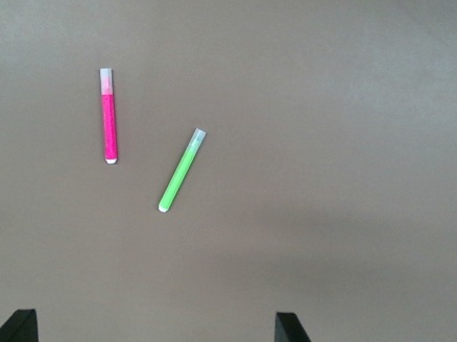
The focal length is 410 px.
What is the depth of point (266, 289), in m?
0.64
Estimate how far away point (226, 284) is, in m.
0.63
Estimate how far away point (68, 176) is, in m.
0.59
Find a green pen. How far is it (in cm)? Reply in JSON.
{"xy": [190, 152], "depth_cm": 58.5}
